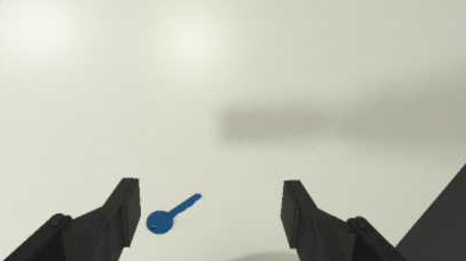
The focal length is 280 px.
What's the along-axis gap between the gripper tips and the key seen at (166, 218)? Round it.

Approx. 0.08 metres.

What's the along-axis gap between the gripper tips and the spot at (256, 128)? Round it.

Approx. 0.08 metres.

